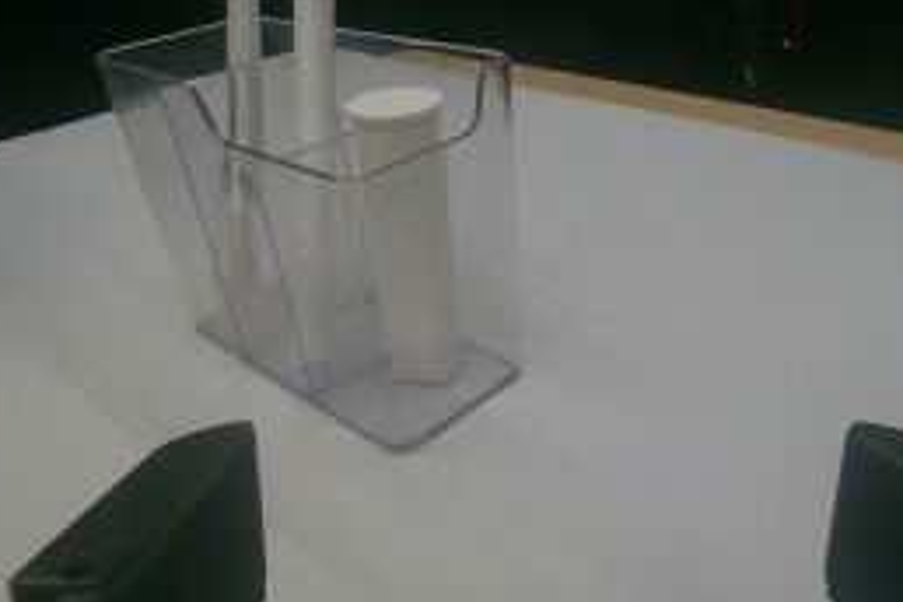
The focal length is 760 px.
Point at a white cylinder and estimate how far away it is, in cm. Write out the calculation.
Position in the image: (397, 110)
Opposite edges: (392, 88), (419, 381)
Size in pixels = √((419 − 392)² + (381 − 88)²) = 294 px
Real size ≈ 8.3 cm
Distance = focal length × real size / size in pixels = 760 × 8.3 / 294 = 21.5 cm
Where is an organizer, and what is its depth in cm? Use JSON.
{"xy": [341, 257], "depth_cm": 19.6}
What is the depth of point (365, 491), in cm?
22.2
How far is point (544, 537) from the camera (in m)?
0.203
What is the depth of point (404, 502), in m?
0.217
